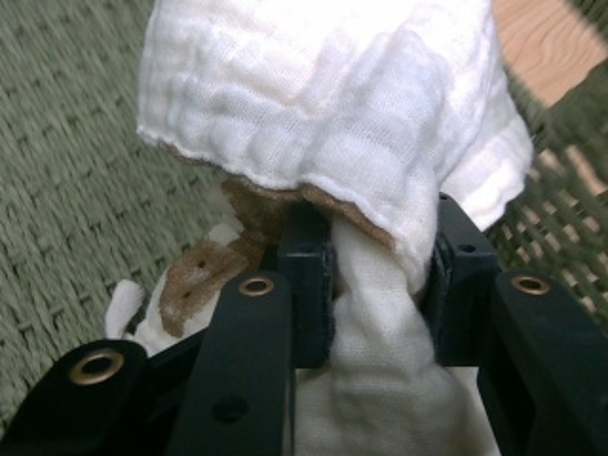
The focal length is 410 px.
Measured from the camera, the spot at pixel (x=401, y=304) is 0.08 meters away.
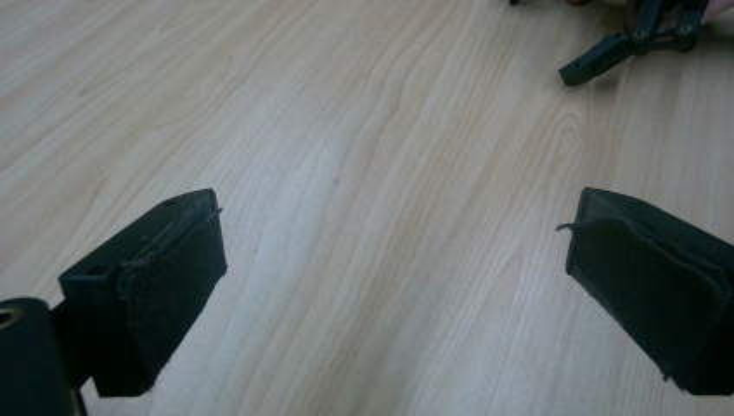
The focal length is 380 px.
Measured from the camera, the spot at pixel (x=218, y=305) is 0.19 meters away.
